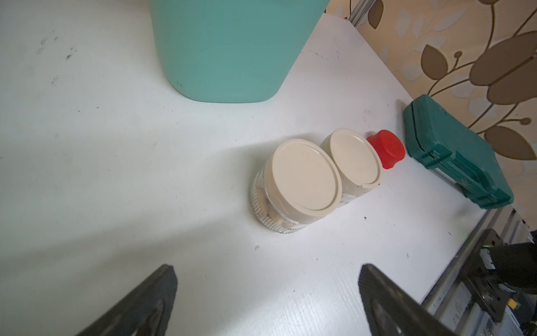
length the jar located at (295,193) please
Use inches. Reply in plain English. I'd put the jar located at (295,193) at 3.9 inches.
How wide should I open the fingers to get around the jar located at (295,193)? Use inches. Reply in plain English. Just about 2.7 inches.
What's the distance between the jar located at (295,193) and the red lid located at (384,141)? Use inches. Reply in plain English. Around 10.7 inches.
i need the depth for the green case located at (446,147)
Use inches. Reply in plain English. It's roughly 15.0 inches from the lens.
